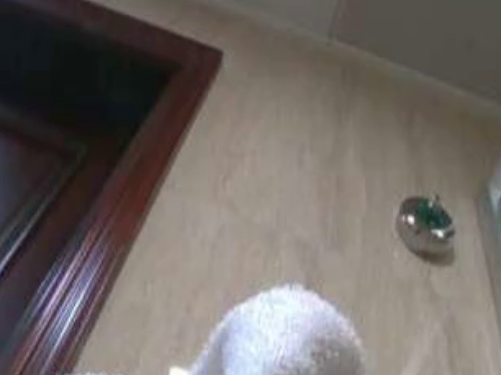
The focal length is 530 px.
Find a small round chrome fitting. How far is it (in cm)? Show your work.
Pixel: (424, 223)
Edge pixels: (395, 228), (454, 228)
Apparent size = 454 - 395 = 59 px
Real size ≈ 9.4 cm
Distance = focal length · real size / apparent size = 530 · 9.4 / 59 = 84.4 cm
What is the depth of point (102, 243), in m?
0.663
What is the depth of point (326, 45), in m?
1.242
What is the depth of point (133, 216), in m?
0.710
